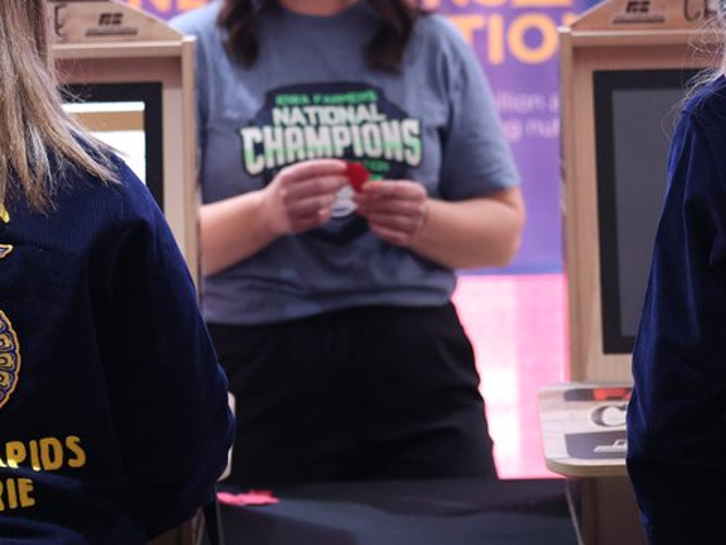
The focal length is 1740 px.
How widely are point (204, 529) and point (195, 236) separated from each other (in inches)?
14.8

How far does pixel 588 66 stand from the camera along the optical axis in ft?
7.55

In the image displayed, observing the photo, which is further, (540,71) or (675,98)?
(540,71)

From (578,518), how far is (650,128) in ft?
1.73

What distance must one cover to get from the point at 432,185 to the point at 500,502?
598mm

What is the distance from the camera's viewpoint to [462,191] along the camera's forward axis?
111 inches

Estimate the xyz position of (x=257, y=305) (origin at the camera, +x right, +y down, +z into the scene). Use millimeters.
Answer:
(-165, 51, 2725)

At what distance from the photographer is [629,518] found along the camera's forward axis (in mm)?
2079

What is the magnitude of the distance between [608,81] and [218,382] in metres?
0.81

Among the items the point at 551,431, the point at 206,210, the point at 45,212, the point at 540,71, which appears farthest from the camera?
the point at 540,71

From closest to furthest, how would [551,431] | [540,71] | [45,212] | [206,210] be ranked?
[45,212] < [551,431] < [206,210] < [540,71]

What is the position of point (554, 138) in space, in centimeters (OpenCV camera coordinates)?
(44, -31, 399)

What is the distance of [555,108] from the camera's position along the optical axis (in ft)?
13.1

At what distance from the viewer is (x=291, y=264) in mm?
2728

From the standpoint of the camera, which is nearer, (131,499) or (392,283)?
(131,499)

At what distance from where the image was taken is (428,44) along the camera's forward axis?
280cm

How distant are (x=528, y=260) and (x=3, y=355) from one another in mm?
2511

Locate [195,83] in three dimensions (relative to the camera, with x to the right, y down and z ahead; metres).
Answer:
(-0.25, -0.28, 2.58)

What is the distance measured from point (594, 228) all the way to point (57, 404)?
2.96 ft

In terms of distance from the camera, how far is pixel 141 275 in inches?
64.6

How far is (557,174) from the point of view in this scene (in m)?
4.14

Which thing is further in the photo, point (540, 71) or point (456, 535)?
point (540, 71)

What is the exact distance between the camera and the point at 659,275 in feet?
5.38
